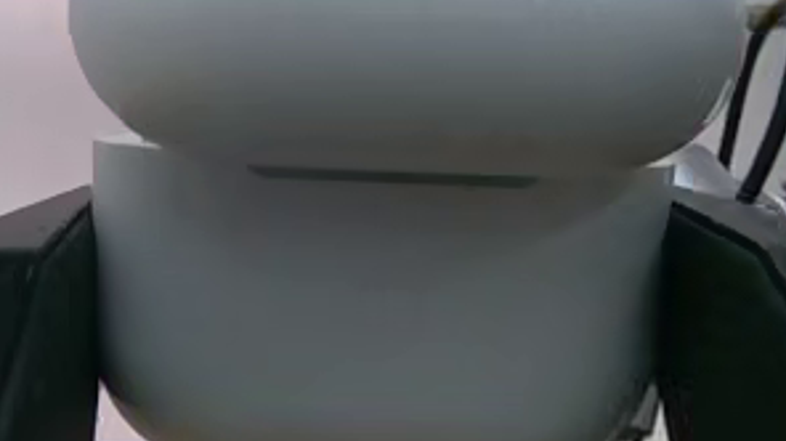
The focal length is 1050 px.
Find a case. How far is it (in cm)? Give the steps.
Location: (389, 216)
Edge pixels: (96, 169), (668, 199)
Size in the image = sqrt((668 - 96)**2 + (199 - 169)**2) = 573 px
True size ~ 4.9 cm
Depth = focal length * true size / size in the image = 1050 * 4.9 / 573 = 9.0 cm
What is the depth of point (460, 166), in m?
0.079
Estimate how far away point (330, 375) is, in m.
0.089
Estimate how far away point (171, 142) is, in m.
0.082
